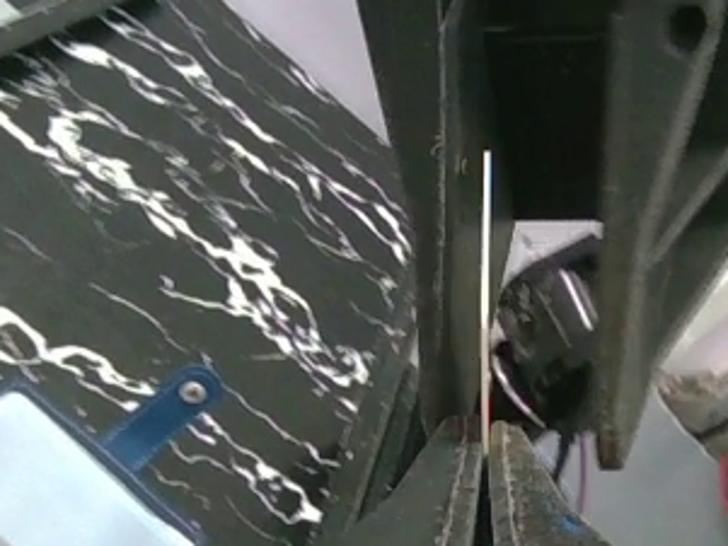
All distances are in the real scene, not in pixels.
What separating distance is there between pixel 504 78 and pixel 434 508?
13.4 cm

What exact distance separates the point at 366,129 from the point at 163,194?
0.848 feet

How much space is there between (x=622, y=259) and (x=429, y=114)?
48mm

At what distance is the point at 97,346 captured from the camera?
442 mm

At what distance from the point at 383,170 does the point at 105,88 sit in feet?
0.77

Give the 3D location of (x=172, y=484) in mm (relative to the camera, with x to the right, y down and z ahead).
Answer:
(-81, 92, 419)

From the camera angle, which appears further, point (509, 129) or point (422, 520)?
point (509, 129)

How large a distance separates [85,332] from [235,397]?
0.256 ft

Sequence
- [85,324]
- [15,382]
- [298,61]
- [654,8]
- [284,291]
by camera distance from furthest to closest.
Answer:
[298,61] → [284,291] → [85,324] → [15,382] → [654,8]

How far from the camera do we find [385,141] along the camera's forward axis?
30.28 inches

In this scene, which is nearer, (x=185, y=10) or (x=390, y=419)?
(x=390, y=419)

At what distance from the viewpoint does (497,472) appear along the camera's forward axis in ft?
0.38

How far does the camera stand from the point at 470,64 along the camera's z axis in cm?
19.5

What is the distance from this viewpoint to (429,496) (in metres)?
0.10

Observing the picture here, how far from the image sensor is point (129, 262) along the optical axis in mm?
491

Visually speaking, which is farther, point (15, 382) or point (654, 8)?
point (15, 382)

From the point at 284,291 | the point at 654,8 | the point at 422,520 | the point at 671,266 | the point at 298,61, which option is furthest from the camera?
the point at 298,61

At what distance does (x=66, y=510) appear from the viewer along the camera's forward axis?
366mm

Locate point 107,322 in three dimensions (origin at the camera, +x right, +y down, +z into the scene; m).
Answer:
(-0.117, 0.024, 0.457)

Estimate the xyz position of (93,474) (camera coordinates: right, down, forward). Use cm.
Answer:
(-10.5, 7.9, 38.3)

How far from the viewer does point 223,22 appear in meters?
0.72

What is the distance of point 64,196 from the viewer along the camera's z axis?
0.49 metres

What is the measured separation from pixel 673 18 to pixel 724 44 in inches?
1.16
